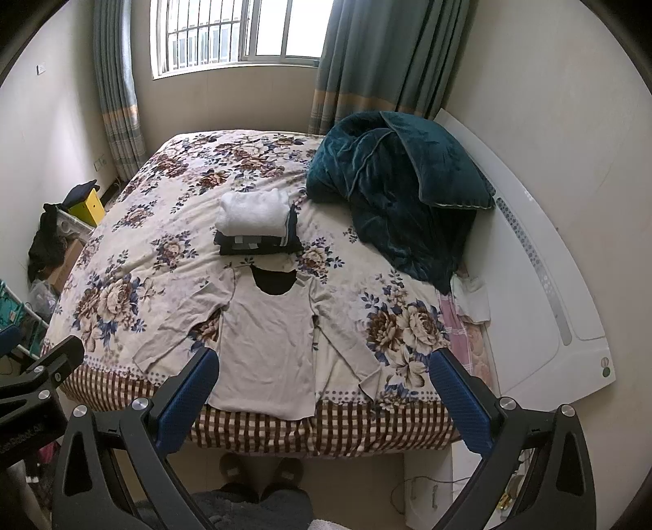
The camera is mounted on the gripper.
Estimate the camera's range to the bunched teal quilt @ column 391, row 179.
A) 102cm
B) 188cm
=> A)
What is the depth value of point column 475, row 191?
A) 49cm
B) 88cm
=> B)
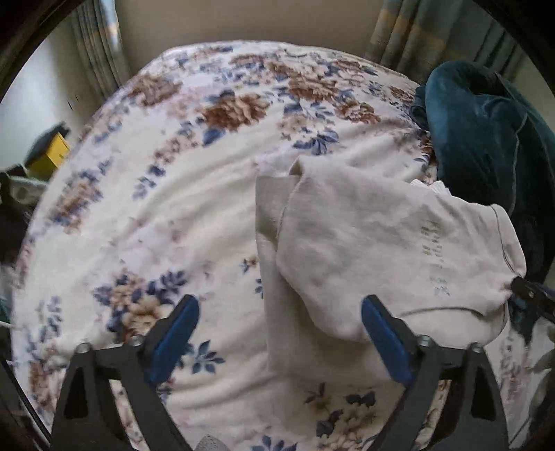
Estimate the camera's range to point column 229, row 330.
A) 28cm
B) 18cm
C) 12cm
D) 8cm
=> A)
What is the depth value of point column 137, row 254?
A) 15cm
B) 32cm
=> B)
